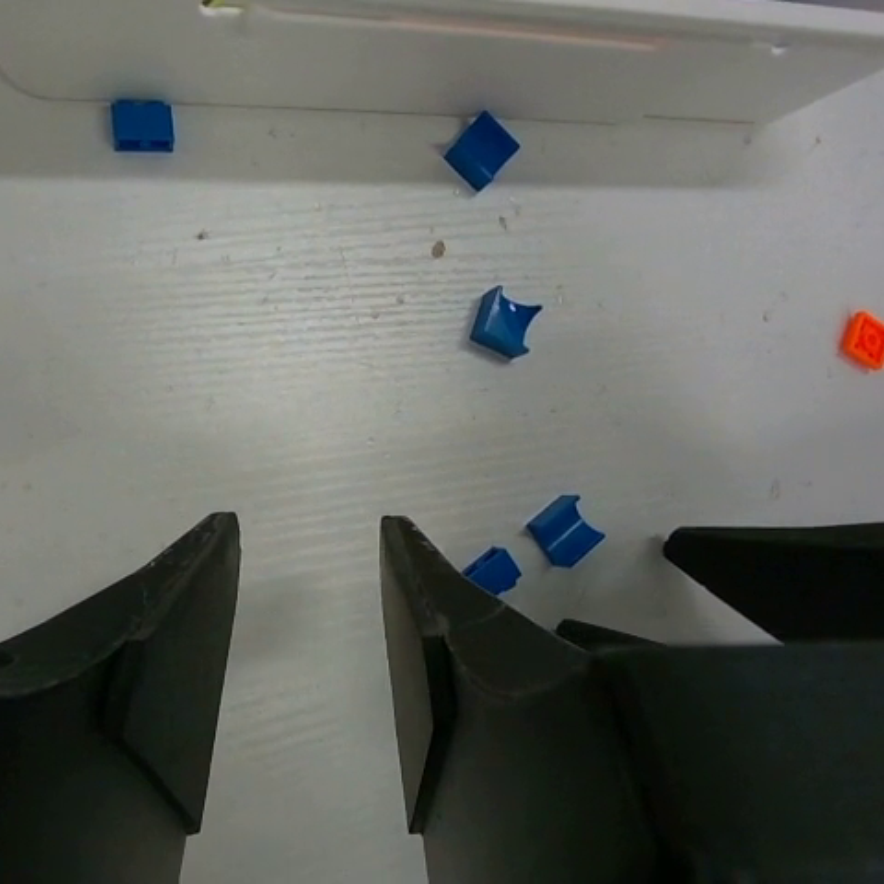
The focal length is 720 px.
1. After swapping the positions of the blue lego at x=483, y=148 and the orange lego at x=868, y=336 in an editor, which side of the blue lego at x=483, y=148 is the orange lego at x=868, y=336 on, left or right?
left
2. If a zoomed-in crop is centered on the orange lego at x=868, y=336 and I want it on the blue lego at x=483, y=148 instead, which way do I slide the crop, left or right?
left
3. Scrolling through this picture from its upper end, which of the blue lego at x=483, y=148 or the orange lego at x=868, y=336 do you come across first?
the blue lego
